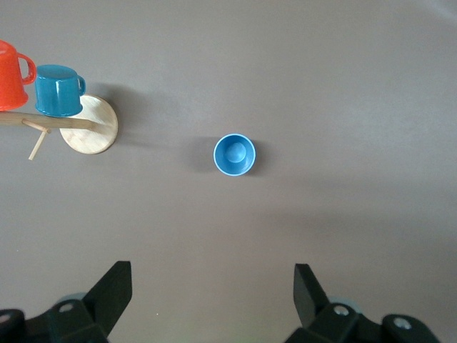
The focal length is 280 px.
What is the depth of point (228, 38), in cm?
59.1
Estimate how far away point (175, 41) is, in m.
0.60
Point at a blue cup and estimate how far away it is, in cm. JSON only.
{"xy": [59, 87], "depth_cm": 46.5}
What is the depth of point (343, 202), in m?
0.63
